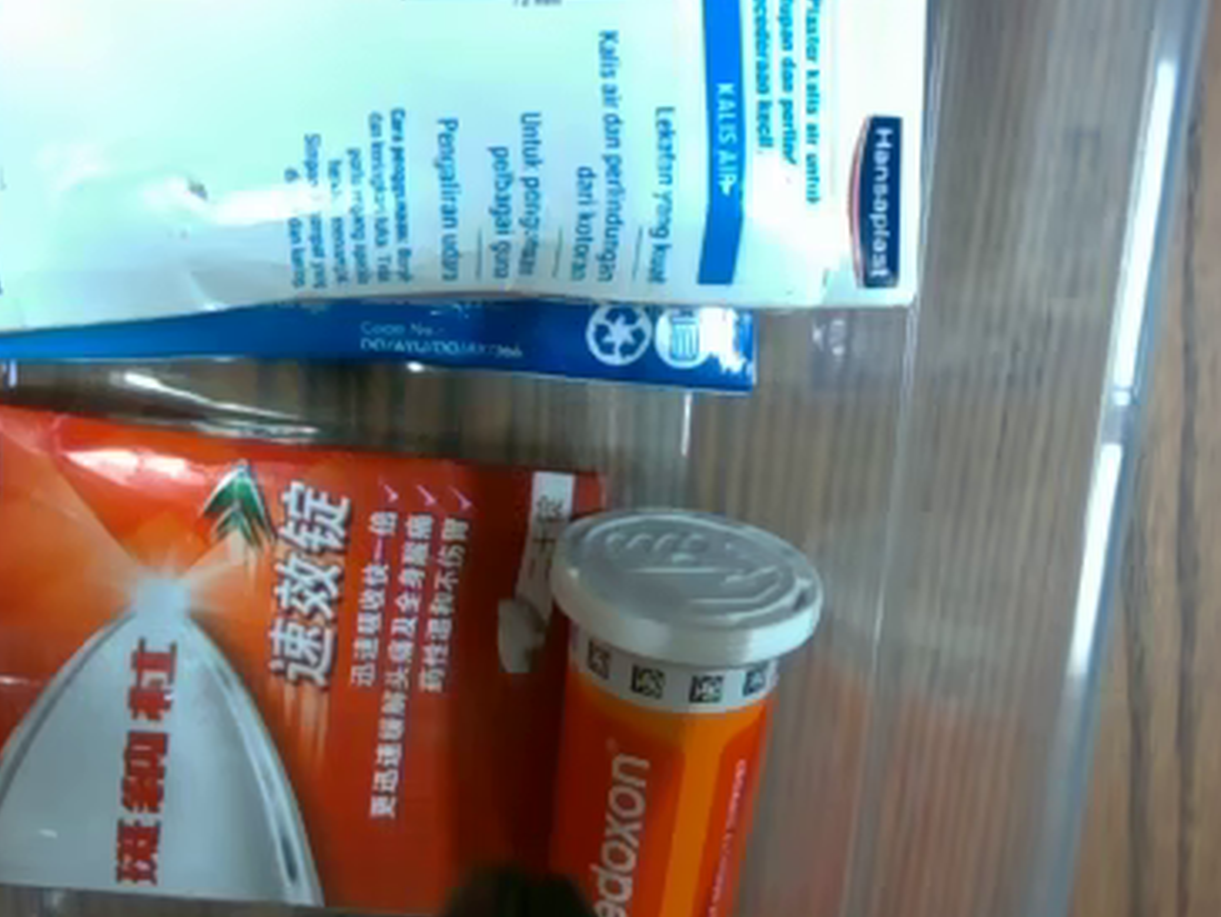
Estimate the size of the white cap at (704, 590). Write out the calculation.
Actual size: about 3.4 cm
Opposite edges: (553, 569), (821, 607)
Apparent size = sqrt((821 - 553)^2 + (607 - 569)^2) = 271 px
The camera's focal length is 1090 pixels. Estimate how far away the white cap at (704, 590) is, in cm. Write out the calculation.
Depth = focal length * actual size / apparent size = 1090 * 3.4 / 271 = 13.7 cm
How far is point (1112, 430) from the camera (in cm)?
19.0
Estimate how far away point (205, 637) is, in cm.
14.6
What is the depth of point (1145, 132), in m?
0.178
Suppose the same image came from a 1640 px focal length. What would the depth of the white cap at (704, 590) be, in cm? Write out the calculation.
Depth = focal length * actual size / apparent size = 1640 * 3.4 / 271 = 20.6 cm
